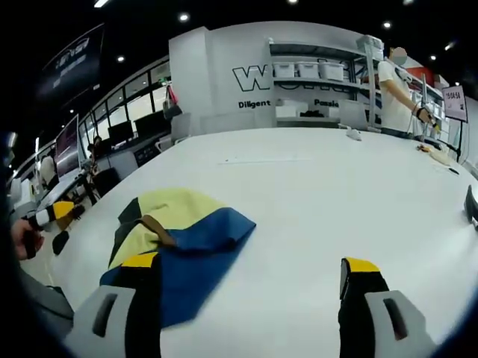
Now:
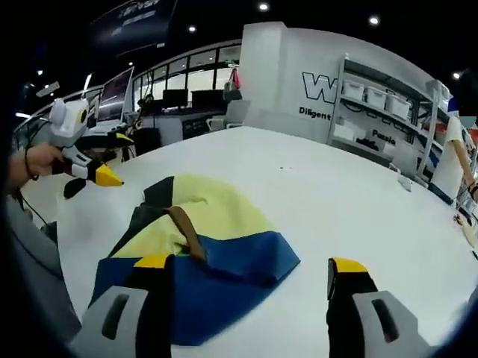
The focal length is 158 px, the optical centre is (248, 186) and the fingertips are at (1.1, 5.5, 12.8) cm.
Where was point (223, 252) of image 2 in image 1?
[189, 235]
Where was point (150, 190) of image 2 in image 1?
[122, 215]
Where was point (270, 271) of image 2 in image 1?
[228, 235]
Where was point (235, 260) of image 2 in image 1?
[200, 238]
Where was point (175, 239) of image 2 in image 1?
[149, 237]
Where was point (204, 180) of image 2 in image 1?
[162, 191]
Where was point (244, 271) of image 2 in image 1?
[209, 244]
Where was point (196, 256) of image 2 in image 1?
[168, 245]
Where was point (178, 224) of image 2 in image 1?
[148, 226]
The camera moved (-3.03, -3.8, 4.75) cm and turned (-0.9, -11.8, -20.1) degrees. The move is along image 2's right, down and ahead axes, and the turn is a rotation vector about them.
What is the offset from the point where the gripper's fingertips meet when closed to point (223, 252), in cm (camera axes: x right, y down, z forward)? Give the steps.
In image 1: (189, 235)
Lens distortion: small
Corrected for the turn = (189, 235) rotated by (0.9, 11.8, 20.1) degrees = (212, 213)
Shift in y = 213 - 252 = -39 px
Pixels from centre = 213 - 186 = 27 px
Depth = (focal length · move down - pixels from centre · move ahead) / shift = (158 · (-3.8) - 27 · 4.75) / (-39) = (-600.4 - 128.25) / (-39) = -728.65 / (-39) = 18.7 cm
Right of the camera ≈ -3.1 cm
Down from the camera ≈ 8.4 cm
From the fingertips = (right, down, depth) - fingertips = (-3.1, 8.4, 18.7) - (1.1, 5.5, 12.8) = (-4.2, 2.9, 5.9) cm
If I closed now, would that point be between the fingertips? no
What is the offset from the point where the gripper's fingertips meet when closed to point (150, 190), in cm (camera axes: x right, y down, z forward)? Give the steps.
In image 1: (122, 215)
Lens distortion: too large to triangulate
Depth by eye ≈ 27.1 cm
Right of the camera ≈ -19.4 cm
Down from the camera ≈ 0.8 cm
From the fingertips = (right, down, depth) - fingertips = (-19.4, 0.8, 27.1) - (1.1, 5.5, 12.8) = (-20.5, -4.7, 14.3) cm
If I closed now, would that point be between the fingertips? no
